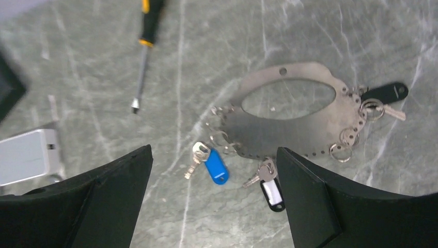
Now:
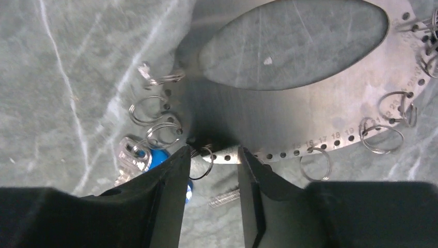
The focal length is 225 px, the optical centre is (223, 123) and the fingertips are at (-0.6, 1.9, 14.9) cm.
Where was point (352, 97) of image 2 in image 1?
[320, 128]
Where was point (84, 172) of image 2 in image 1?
[174, 160]
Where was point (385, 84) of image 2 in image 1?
[339, 122]
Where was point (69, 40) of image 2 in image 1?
[185, 96]
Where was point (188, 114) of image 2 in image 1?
[233, 129]
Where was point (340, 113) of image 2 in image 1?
[314, 137]
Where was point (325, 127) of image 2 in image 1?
[306, 144]
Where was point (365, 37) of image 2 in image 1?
[323, 100]
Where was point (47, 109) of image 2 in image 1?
[167, 125]
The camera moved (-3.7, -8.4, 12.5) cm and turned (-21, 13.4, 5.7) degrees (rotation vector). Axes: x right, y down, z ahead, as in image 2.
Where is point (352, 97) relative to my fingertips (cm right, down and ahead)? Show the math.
Match in image 1: (320, 128)
Lens distortion: small
Corrected for the turn = (320, 128) rotated by (21, -13.4, -5.7) degrees = (262, 37)
Parallax in x = 262 - 352 = -90 px
Pixels from centre = 262 - 223 = 39 px
Depth = (focal length * move right - pixels from centre * move ahead) / parallax = (225 * (-3.7) - 39 * 12.5) / (-90) = (-832.5 - 487.5) / (-90) = -1320 / (-90) = 14.7 cm
Right of the camera = (x - centre x) * depth / focal length = (352 - 223) * 14.7 / 225 = 8.4 cm
Down from the camera = (y - centre y) * depth / focal length = (97 - 123) * 14.7 / 225 = -1.7 cm
Offset = (right, down, depth) - fingertips = (8.4, -1.7, 14.7) - (-0.6, 1.9, 14.9) = (9.0, -3.6, -0.2) cm
If I closed now, would that point be between the fingertips? no
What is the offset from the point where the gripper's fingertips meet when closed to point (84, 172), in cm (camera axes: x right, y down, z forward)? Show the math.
Match in image 1: (174, 160)
Lens distortion: small
Corrected for the turn = (174, 160) rotated by (21, -13.4, -5.7) degrees = (114, 84)
Parallax in y = 84 - 172 = -88 px
Pixels from centre = 84 - 123 = -39 px
Depth = (focal length * move down - pixels from centre * move ahead) / parallax = (225 * (-8.4) - (-39) * 12.5) / (-88) = (-1890 - (-487.5)) / (-88) = -1402.5 / (-88) = 15.9 cm
Right of the camera ≈ -9.9 cm
Down from the camera ≈ 3.6 cm
Offset = (right, down, depth) - fingertips = (-9.9, 3.6, 15.9) - (-0.6, 1.9, 14.9) = (-9.3, 1.7, 1.0) cm
If I closed now, would that point be between the fingertips? no
